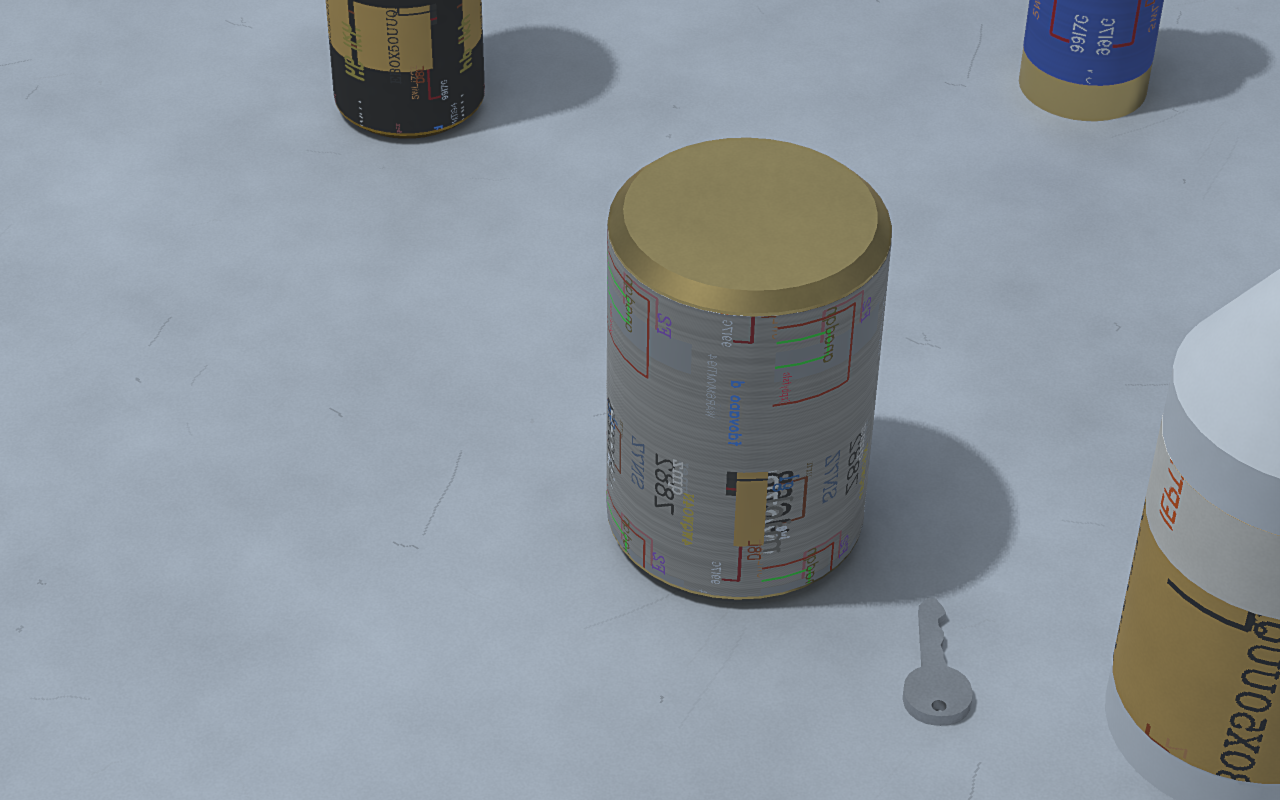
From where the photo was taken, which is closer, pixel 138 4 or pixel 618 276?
pixel 618 276

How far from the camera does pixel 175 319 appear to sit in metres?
0.764

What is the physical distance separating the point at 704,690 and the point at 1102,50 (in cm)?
30.5

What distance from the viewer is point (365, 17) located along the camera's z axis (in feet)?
2.641

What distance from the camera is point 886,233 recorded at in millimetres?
625

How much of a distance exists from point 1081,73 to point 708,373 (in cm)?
28.2

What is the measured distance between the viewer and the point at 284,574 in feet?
2.231

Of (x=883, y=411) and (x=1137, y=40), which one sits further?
(x=1137, y=40)

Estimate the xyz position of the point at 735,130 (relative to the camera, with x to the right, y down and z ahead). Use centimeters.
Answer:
(3.3, -9.4, 84.6)

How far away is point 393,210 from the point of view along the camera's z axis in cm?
80.9

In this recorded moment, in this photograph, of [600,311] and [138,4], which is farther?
[138,4]

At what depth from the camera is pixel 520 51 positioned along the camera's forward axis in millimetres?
882

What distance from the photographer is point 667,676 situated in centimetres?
65.3

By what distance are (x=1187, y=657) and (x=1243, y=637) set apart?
0.019 meters

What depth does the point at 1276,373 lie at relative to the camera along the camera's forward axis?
1.785 feet

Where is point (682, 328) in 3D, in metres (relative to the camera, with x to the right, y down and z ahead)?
(0.011, -0.018, 0.611)

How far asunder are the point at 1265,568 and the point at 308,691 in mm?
252
